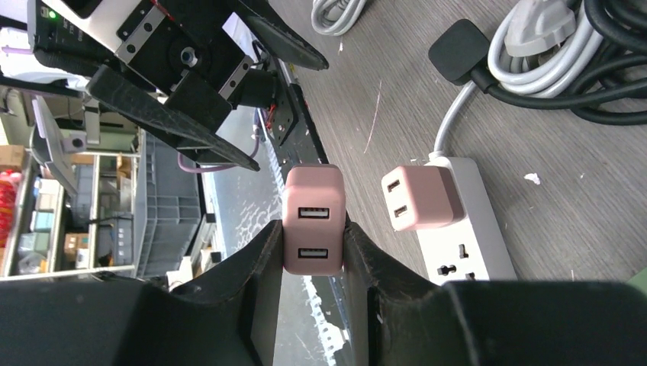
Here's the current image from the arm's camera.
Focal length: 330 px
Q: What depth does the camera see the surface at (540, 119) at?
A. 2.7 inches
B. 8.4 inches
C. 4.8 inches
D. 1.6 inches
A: B.
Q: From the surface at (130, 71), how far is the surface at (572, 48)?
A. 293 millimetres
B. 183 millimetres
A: A.
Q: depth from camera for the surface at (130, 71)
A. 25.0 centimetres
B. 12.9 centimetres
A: A.
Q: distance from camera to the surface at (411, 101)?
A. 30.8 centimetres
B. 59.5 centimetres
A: A.
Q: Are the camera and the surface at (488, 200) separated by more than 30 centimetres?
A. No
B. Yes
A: A.
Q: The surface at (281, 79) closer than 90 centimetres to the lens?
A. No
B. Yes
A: B.
